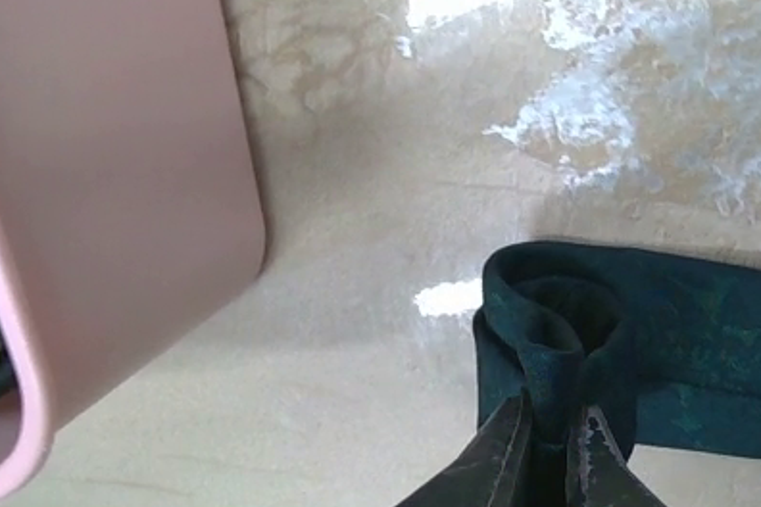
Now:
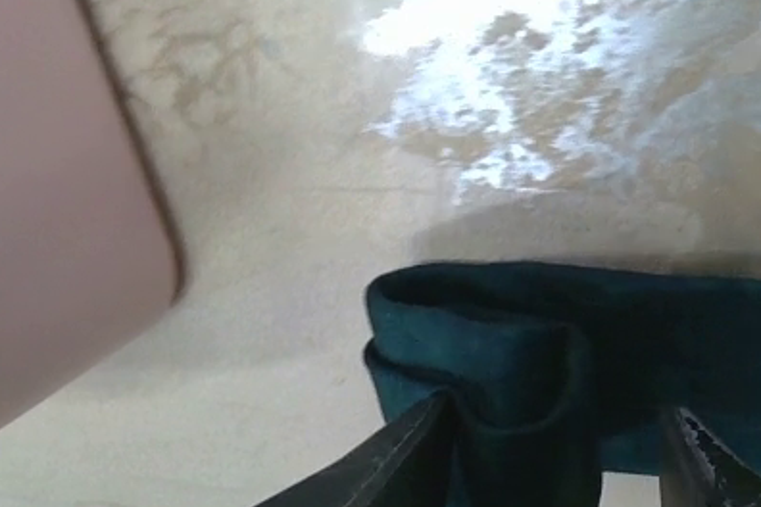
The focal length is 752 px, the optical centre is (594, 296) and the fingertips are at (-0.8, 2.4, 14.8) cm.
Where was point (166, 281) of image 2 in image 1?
[258, 257]
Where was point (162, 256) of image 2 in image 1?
[259, 232]
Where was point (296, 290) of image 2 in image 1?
[385, 276]
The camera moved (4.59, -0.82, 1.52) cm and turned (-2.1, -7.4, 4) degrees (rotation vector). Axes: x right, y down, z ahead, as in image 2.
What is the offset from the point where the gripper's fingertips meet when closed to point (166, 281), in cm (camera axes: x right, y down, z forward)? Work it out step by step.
Same point in image 1: (258, 257)
Lens distortion: small
With the camera's turn undone = (258, 257) rotated by (2.1, 7.4, -4) degrees = (365, 251)
Parallax in x = 365 - 166 = 199 px
Pixels from centre = 365 - 594 = -229 px
Depth = (focal length * move right - pixels from centre * move ahead) / parallax = (752 * 4.59 - (-229) * 1.52) / 199 = (3451.68 - (-348.08)) / 199 = 3799.76 / 199 = 19.1 cm
Right of the camera = (x - centre x) * depth / focal length = (166 - 594) * 19.1 / 752 = -10.9 cm
Down from the camera = (y - centre y) * depth / focal length = (281 - 296) * 19.1 / 752 = -0.4 cm
Offset = (right, down, depth) - fingertips = (-10.9, -0.4, 19.1) - (-0.8, 2.4, 14.8) = (-10.1, -2.8, 4.3) cm
Would closing now pinch that exact spot? no
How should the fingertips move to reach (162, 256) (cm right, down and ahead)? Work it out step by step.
Same point in image 1: (259, 232)
Lens distortion: small
With the camera's turn undone = (259, 232) rotated by (2.1, 7.4, -4) degrees = (364, 227)
Parallax in x = 364 - 162 = 202 px
Pixels from centre = 364 - 594 = -230 px
Depth = (focal length * move right - pixels from centre * move ahead) / parallax = (752 * 4.59 - (-230) * 1.52) / 202 = (3451.68 - (-349.6)) / 202 = 3801.28 / 202 = 18.8 cm
Right of the camera = (x - centre x) * depth / focal length = (162 - 594) * 18.8 / 752 = -10.8 cm
Down from the camera = (y - centre y) * depth / focal length = (256 - 296) * 18.8 / 752 = -1.0 cm
Offset = (right, down, depth) - fingertips = (-10.8, -1.0, 18.8) - (-0.8, 2.4, 14.8) = (-10.0, -3.4, 4.0) cm
Would closing now pinch that exact spot? no
